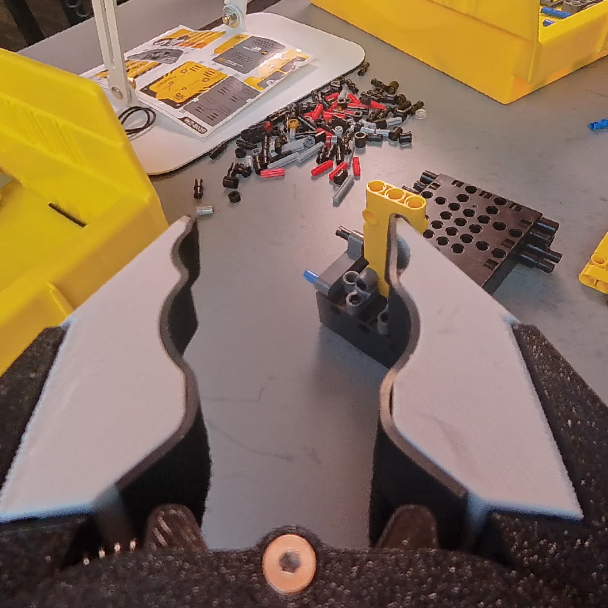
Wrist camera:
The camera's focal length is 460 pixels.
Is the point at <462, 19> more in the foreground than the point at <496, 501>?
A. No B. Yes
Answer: A. No
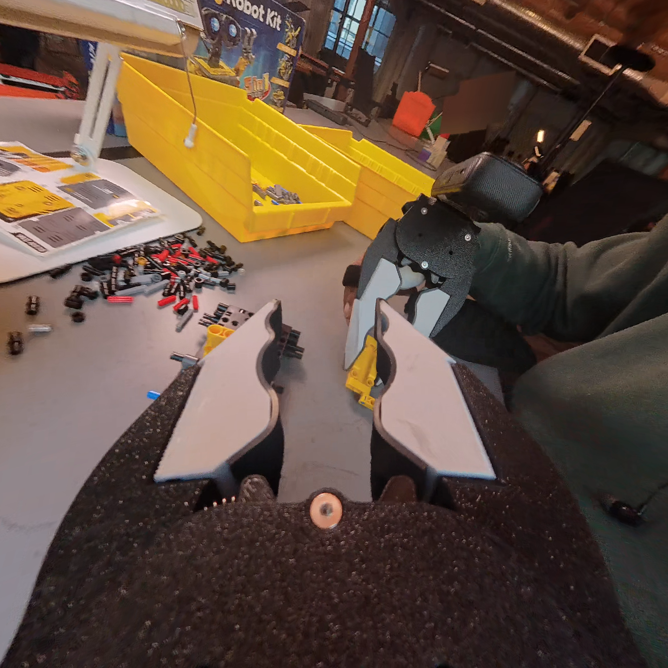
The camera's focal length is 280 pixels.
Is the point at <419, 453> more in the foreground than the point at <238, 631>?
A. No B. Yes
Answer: A. No
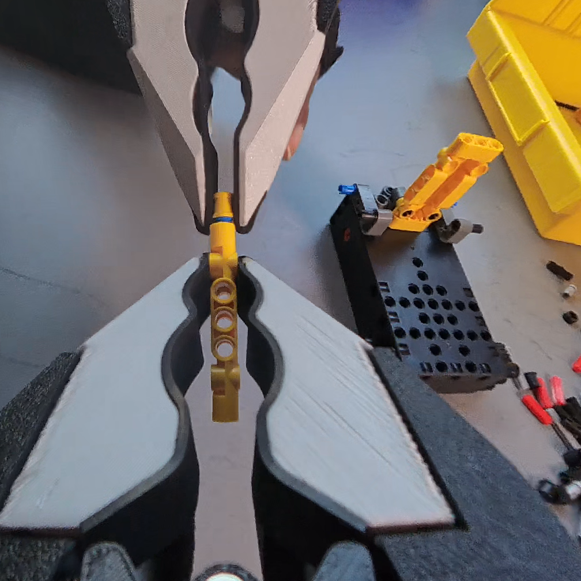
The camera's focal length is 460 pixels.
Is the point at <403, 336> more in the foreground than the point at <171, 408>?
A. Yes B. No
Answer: B. No
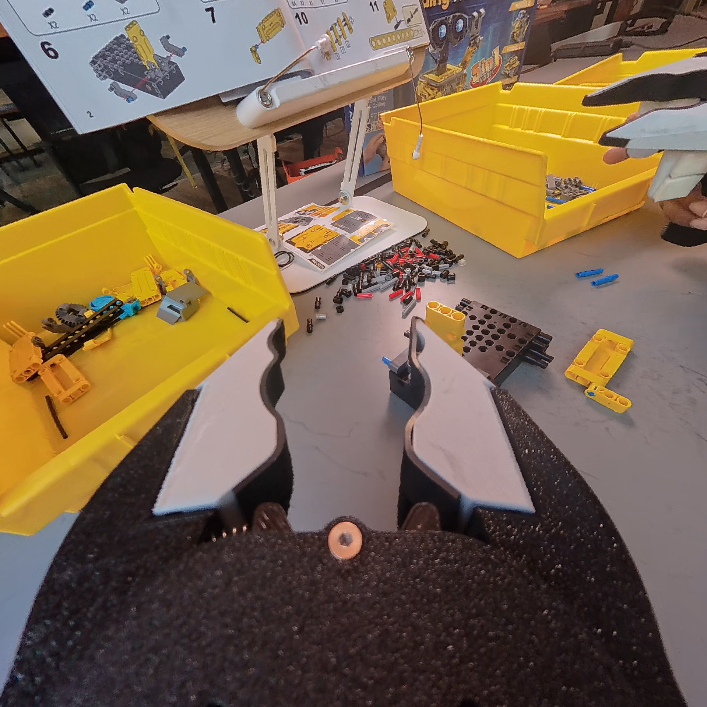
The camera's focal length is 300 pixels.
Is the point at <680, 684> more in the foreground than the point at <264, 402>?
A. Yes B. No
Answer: B. No
